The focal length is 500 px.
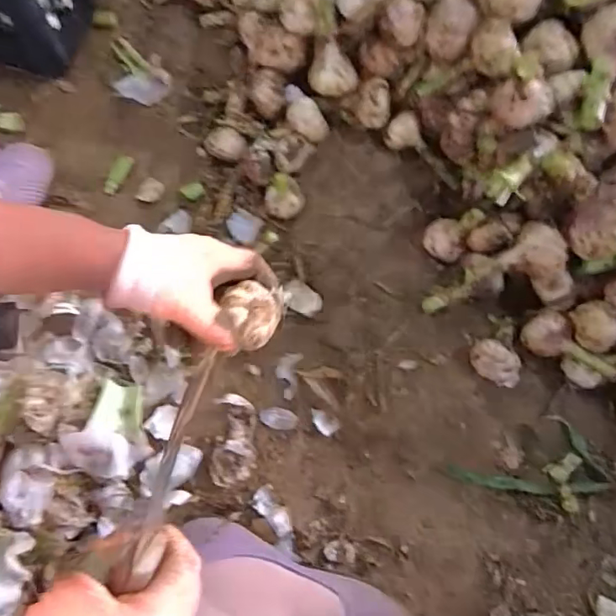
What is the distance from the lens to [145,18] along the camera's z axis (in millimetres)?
632

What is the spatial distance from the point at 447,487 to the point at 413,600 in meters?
0.113

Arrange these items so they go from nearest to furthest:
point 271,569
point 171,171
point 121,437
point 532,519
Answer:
1. point 271,569
2. point 121,437
3. point 532,519
4. point 171,171

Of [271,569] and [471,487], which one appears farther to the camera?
[471,487]

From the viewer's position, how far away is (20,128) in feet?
1.927

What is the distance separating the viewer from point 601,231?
0.470m

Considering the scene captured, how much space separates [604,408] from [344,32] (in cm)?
49.0

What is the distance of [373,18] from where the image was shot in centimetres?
54.9

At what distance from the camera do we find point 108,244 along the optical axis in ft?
1.072

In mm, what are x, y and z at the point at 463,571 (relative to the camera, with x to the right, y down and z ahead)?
(150, 258, 510)

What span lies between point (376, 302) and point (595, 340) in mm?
208

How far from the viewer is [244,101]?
59.6 cm

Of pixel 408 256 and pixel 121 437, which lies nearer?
pixel 121 437

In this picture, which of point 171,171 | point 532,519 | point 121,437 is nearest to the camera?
point 121,437

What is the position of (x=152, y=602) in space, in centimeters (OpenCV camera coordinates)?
(-7.9, 15.0, 24.7)

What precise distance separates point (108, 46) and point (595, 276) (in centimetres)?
61.5

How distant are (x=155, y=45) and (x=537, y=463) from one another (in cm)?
66.1

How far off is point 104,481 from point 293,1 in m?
0.542

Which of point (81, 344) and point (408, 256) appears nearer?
point (81, 344)

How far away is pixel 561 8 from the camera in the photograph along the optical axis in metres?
0.499

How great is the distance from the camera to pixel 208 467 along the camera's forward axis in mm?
509

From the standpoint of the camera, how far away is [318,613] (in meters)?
0.425

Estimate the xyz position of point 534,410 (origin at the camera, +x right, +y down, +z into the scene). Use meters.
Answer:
(0.235, 0.108, 0.559)
